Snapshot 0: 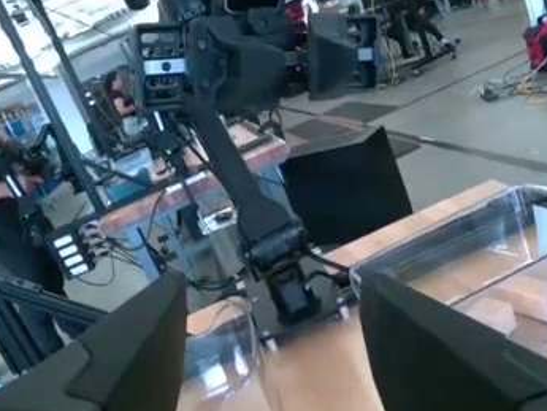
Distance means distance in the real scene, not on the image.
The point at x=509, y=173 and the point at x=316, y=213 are 1.1 metres apart.
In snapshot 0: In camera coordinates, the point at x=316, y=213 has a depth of 2.8 metres.
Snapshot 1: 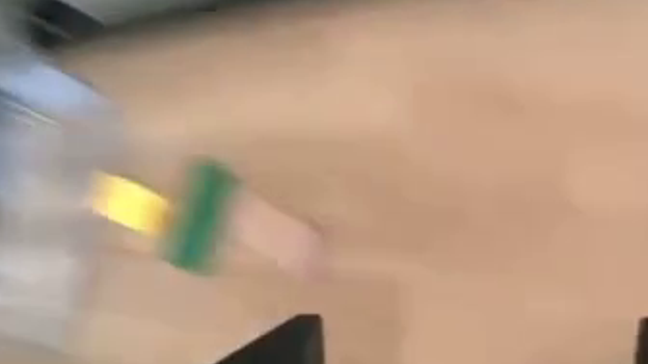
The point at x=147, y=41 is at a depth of 0.5 metres.
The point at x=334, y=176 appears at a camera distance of 0.4 metres.
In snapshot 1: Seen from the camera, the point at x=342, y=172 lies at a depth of 0.4 metres.
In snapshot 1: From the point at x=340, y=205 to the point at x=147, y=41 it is 0.3 metres.
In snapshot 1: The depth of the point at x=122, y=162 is 0.5 metres.
